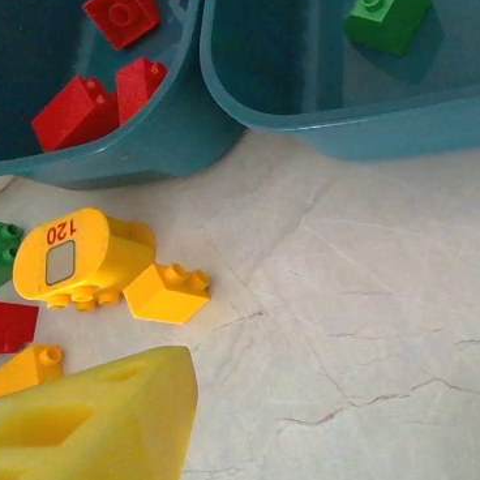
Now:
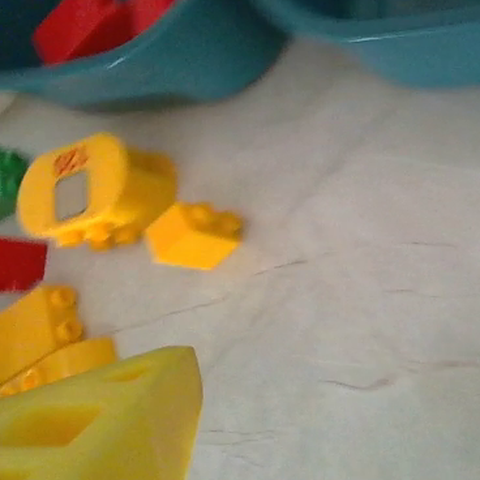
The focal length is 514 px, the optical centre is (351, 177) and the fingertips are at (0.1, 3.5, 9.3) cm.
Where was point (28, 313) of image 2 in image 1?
[17, 372]
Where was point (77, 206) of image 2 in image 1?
[65, 272]
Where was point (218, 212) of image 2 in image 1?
[188, 272]
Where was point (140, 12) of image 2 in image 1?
[124, 103]
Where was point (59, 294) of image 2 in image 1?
[47, 352]
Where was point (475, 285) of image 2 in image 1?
[405, 327]
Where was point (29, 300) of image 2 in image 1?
[19, 359]
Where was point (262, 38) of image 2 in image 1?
[227, 121]
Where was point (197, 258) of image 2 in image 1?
[171, 314]
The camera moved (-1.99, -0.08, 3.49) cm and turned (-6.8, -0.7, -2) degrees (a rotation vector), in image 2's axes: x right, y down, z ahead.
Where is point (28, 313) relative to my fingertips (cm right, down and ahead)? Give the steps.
Same point in image 1: (17, 372)
Lens distortion: small
With the camera's turn undone = (17, 372) rotated by (6.8, 0.7, 2) degrees = (32, 293)
Shift in y = 293 - 313 = -20 px
Pixels from centre = 293 - 177 = 116 px
Depth = (focal length * move down - pixels from centre * move ahead) / shift = (514 * (-0.08) - 116 * 3.49) / (-20) = (-41.12 - 404.84) / (-20) = -445.96 / (-20) = 22.3 cm
Right of the camera: about -14.2 cm
Down from the camera: about 6.0 cm
From the fingertips = (right, down, depth) - fingertips = (-14.2, 6.0, 22.3) - (0.1, 3.5, 9.3) = (-14.3, 2.5, 13.0) cm
Between the fingers? no
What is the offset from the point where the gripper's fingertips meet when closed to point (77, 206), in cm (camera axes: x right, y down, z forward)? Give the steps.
Same point in image 1: (65, 272)
Lens distortion: small
With the camera's turn undone = (65, 272) rotated by (6.8, 0.7, 2) degrees = (75, 200)
Shift in y = 200 - 206 = -6 px, too small to triangulate
Depth by eye: about 21.0 cm
Right of the camera = (x - centre x) * depth / focal length = (77 - 351) * 21.0 / 514 = -11.2 cm
Down from the camera = (y - centre y) * depth / focal length = (206 - 177) * 21.0 / 514 = 1.2 cm
From the fingertips = (right, down, depth) - fingertips = (-11.2, 1.2, 21.0) - (0.1, 3.5, 9.3) = (-11.3, -2.3, 11.7) cm
Between the fingers? no
